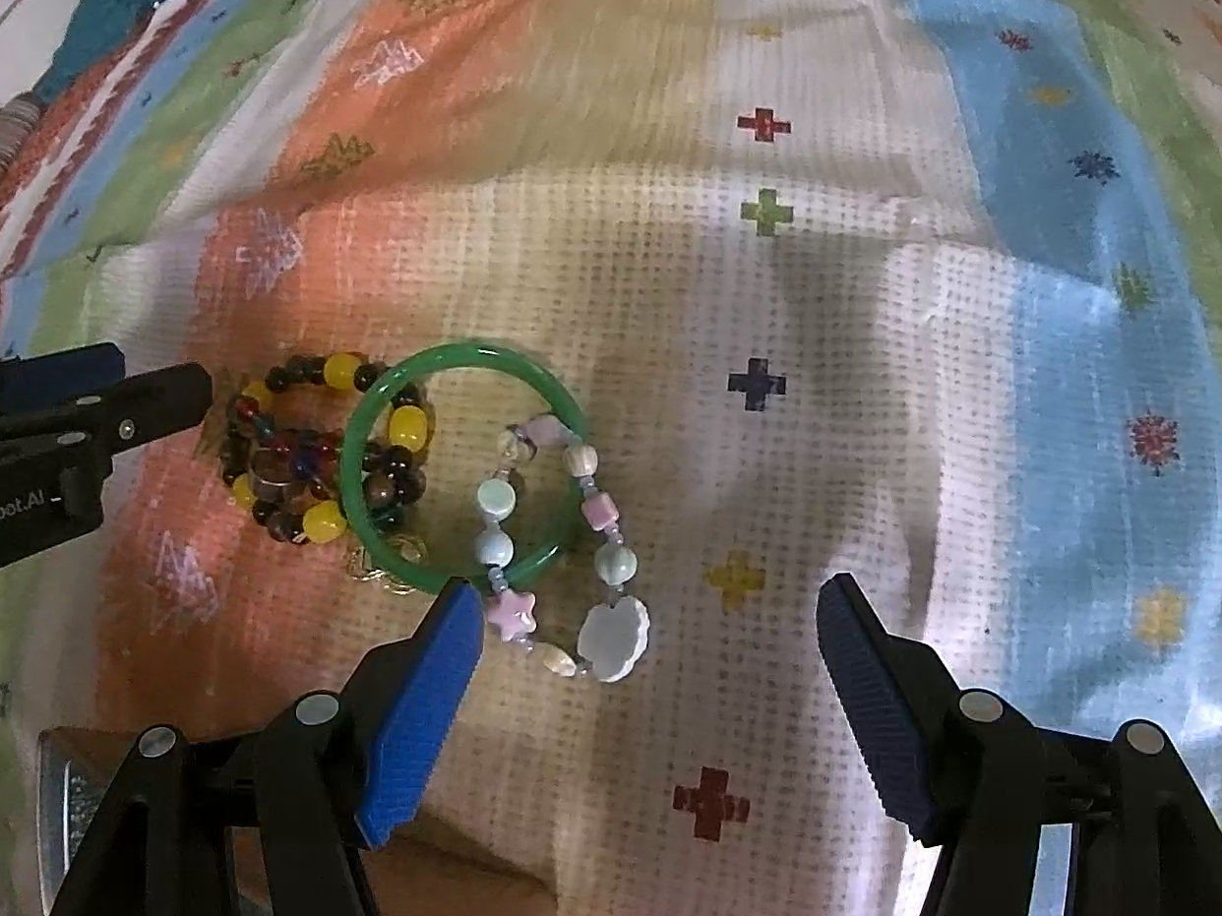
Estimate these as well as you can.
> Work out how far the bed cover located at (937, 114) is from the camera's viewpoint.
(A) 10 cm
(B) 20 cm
B
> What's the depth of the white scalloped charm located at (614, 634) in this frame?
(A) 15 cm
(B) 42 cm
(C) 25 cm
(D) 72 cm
A
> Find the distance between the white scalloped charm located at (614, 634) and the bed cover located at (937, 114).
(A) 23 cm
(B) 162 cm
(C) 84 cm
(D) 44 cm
A
